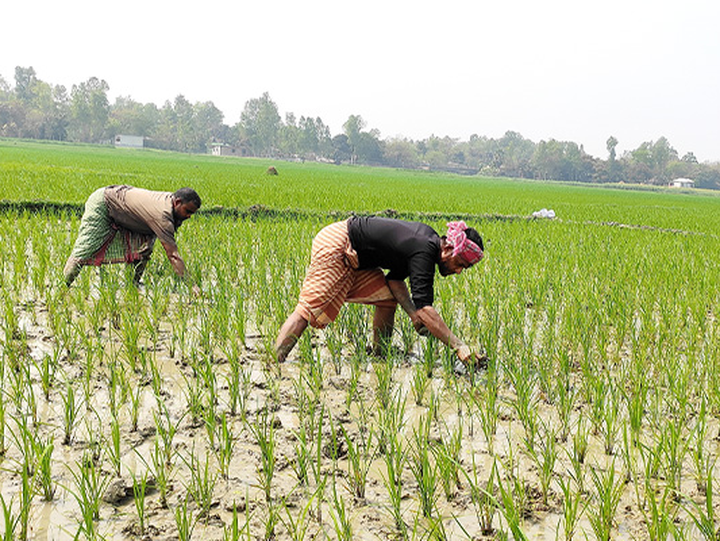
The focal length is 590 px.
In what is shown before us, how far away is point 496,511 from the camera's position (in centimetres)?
179

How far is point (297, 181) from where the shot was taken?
17.9 metres

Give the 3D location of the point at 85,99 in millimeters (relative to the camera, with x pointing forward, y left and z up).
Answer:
(78535, 37204, 23176)

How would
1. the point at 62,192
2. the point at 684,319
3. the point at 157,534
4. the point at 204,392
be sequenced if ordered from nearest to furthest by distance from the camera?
1. the point at 157,534
2. the point at 204,392
3. the point at 684,319
4. the point at 62,192

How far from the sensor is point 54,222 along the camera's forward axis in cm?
684

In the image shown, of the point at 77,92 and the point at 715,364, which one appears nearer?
the point at 715,364

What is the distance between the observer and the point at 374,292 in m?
3.25

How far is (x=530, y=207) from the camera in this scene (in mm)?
14421

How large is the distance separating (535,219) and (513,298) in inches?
294

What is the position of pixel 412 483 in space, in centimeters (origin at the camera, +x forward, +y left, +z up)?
(194, -17, -70)

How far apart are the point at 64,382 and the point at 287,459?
1.20m

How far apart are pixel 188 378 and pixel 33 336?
107cm

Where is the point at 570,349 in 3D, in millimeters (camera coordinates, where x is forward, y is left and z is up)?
(3425, -1214, -456)

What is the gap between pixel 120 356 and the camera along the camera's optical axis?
2885 millimetres

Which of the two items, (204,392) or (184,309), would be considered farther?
(184,309)

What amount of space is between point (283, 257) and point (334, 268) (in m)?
2.14

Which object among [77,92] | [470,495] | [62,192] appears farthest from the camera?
[77,92]

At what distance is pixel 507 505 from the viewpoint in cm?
148

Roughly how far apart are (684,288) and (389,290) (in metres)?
3.15

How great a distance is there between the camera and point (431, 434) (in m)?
2.30

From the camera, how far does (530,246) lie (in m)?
6.81

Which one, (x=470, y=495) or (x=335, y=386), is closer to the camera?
(x=470, y=495)

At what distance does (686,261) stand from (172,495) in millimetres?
6028
